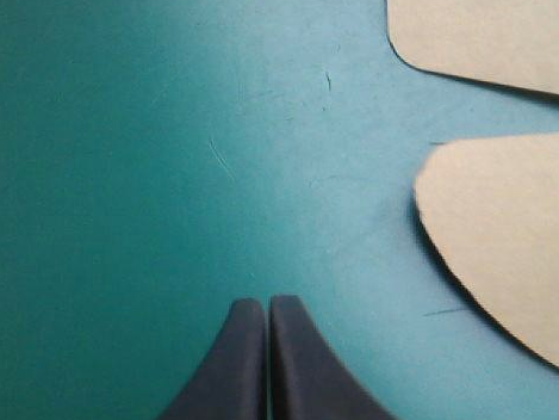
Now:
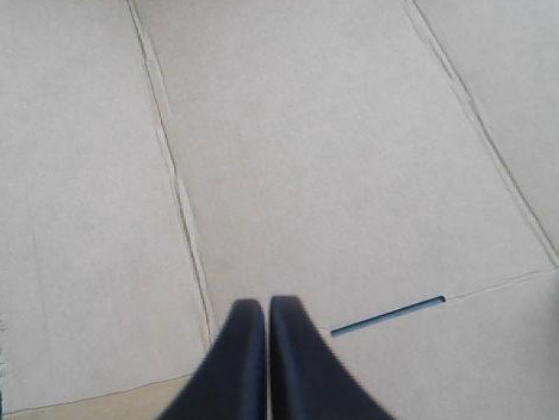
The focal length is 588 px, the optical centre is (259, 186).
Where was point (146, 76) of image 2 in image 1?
out of view
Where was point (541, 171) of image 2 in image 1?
out of view
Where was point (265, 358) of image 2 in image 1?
on the gripper
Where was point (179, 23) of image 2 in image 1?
out of view
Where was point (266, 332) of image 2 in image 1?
on the gripper
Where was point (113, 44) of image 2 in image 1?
out of view
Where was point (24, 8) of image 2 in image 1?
out of view
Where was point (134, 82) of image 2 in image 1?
out of view
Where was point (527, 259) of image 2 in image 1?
out of view
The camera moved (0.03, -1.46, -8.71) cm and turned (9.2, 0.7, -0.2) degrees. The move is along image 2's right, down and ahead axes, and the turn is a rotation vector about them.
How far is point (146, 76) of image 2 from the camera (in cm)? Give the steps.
Same point in image 1: out of view, so can't triangulate
Depth by eye ≈ 37.3 cm
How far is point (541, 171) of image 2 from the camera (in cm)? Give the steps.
Same point in image 1: out of view, so can't triangulate
Depth by eye ≈ 31.0 cm
